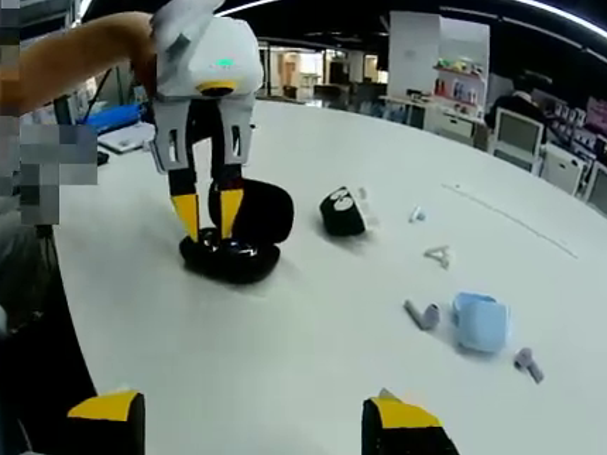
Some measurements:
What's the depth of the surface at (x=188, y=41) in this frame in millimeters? 150 mm
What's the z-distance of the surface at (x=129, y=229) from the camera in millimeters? 310 mm
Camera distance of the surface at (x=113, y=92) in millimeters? 4683 mm
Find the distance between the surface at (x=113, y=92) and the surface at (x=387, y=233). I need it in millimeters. 6428 mm
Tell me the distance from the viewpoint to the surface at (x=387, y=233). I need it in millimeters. 333 mm
